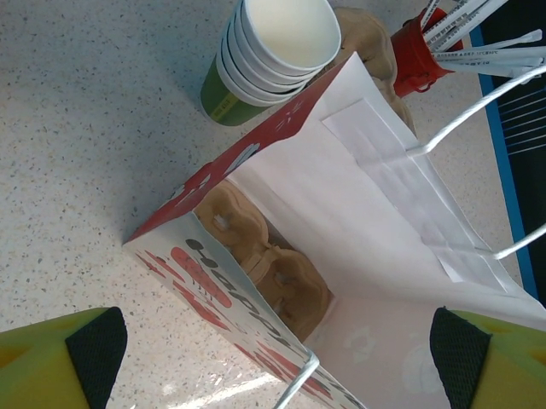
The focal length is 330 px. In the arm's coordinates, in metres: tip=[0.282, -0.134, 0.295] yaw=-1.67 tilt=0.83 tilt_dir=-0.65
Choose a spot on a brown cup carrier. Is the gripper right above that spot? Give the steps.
Brown cup carrier: pixel (264, 264)
Spot straight below the gripper: (140, 287)
Error right in the picture ≈ 0.111 m
Error up in the picture ≈ 0.024 m
Picture right, in the arm's axes = (cos(yaw), sin(yaw)) = (cos(-1.67), sin(-1.67)) = (-0.099, -0.995)
Picture up, in the arm's axes = (-sin(yaw), cos(yaw)) = (0.995, -0.099)
Move = error right · picture right + error up · picture up = 0.111 · (-0.099, -0.995) + 0.024 · (0.995, -0.099) = (0.013, -0.113) m
Target = tip + move = (0.282, -0.134) + (0.013, -0.113) = (0.295, -0.247) m
Distance to move = √(0.013² + (-0.113)²) = 0.114 m
Lined up (within 0.02 m)? 0.114 ≥ 0.02, so no
